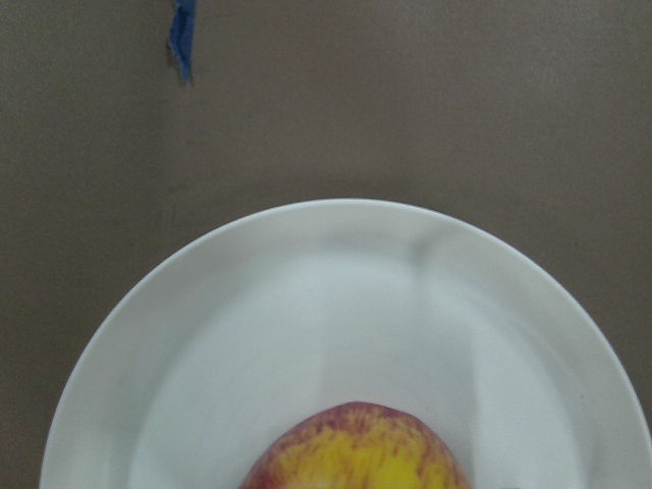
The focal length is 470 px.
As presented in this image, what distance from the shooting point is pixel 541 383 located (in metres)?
0.155

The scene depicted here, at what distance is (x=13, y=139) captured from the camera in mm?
171

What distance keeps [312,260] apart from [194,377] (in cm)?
5.5

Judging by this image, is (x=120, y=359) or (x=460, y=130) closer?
(x=120, y=359)

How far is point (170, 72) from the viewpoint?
174 millimetres

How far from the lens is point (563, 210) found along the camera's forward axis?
16.8 centimetres

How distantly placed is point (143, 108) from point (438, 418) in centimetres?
15.0

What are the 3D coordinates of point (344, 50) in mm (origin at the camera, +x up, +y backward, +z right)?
(72, -174, 7)

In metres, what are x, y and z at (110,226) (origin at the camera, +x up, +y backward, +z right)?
(0.007, -0.168, -0.077)

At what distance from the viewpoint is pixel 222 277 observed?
15.6cm

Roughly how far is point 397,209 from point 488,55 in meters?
0.073

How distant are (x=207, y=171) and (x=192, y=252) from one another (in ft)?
0.119

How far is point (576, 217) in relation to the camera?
0.551 feet

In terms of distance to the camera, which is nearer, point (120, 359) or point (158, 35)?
point (120, 359)

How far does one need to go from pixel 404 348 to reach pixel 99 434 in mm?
102

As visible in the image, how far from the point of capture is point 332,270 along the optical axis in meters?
0.160

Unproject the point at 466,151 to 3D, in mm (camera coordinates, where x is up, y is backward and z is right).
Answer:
(35, -170, 50)

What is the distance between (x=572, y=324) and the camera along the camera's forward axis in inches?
5.84

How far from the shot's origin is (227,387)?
0.158 m

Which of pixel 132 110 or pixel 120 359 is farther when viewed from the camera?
pixel 132 110

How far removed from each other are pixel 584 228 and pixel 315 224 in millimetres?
96
